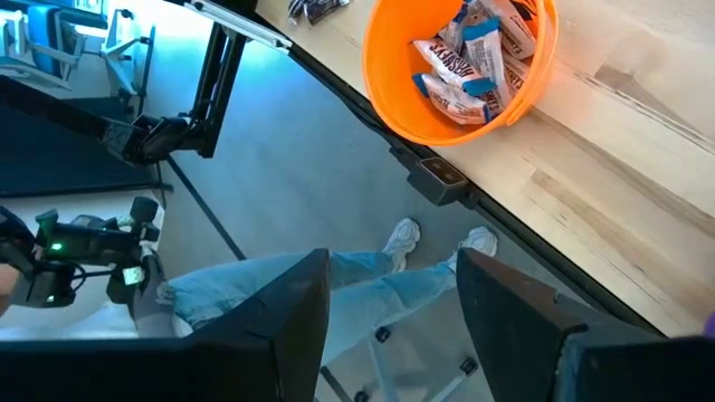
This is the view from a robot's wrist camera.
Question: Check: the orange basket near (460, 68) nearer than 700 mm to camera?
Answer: Yes.

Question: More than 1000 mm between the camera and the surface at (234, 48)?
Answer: No.

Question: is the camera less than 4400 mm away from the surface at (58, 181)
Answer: Yes.

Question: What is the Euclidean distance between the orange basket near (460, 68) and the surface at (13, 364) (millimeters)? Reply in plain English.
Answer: Roughly 333 mm in a straight line.

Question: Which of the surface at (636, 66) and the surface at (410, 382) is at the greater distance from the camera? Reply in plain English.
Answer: The surface at (410, 382) is the farther one.

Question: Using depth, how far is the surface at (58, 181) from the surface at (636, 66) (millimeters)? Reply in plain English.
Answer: About 3149 mm apart.

